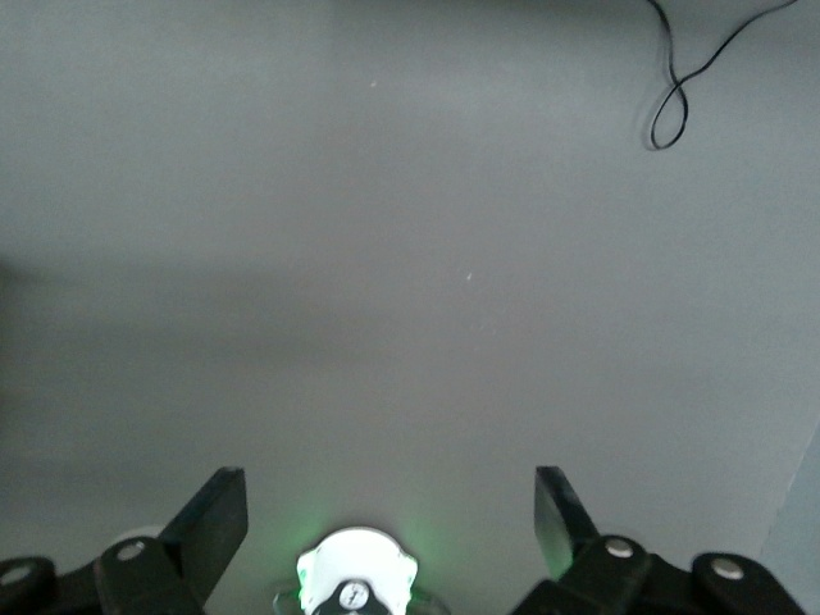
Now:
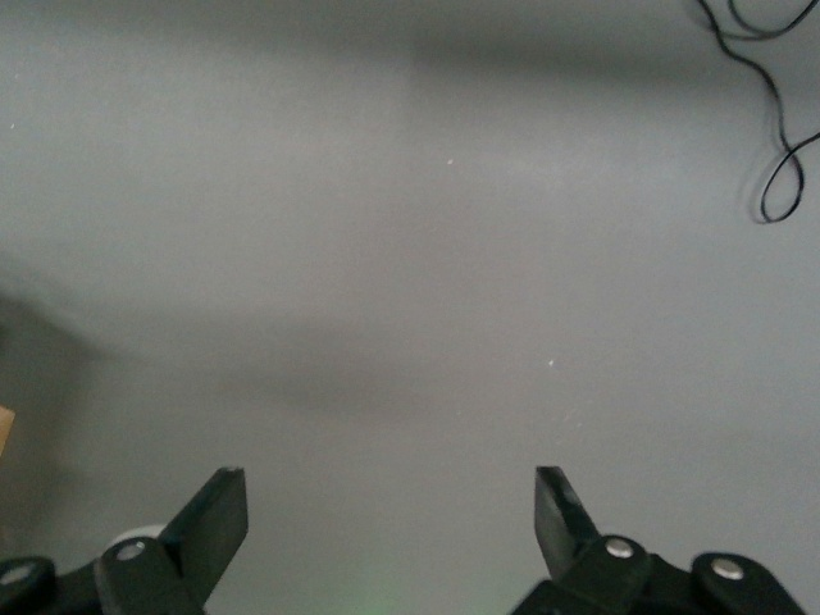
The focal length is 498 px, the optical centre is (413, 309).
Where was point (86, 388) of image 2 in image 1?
[12, 313]
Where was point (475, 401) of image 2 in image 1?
[401, 314]
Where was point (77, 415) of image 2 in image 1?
[5, 340]
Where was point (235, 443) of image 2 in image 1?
[173, 361]
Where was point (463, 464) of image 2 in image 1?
[391, 371]
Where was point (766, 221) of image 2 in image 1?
[655, 148]
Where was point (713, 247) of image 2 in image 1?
[610, 171]
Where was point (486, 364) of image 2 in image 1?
[410, 279]
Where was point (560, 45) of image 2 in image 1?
out of view
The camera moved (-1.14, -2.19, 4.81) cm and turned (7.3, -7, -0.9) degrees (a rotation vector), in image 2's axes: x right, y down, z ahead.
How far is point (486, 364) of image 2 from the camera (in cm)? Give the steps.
In image 1: (410, 279)
Lens distortion: small
Corrected for the turn = (410, 279) rotated by (-7.3, 7, 0.9) degrees = (471, 343)
Disparity in y = 343 - 364 = -21 px
Pixels from centre = 343 - 309 = 34 px
Depth = (focal length · move down - pixels from centre · move ahead) / disparity = (498 · (-2.19) - 34 · 4.81) / (-21) = (-1090.62 - 163.54) / (-21) = -1254.16 / (-21) = 59.7 cm
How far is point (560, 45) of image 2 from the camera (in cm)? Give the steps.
In image 1: out of view, so can't triangulate
Estimated depth ≈ 51.2 cm
